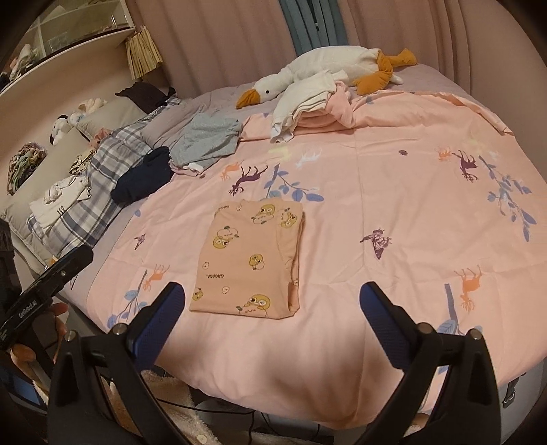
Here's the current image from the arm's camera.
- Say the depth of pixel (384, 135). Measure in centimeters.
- 51 cm from the camera.
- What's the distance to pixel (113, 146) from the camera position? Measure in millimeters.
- Somewhere near 763 mm.
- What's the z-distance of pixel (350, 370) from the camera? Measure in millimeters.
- 201 mm.
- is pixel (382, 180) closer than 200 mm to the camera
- nope
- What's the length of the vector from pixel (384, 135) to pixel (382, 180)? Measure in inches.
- That's roughly 8 in.
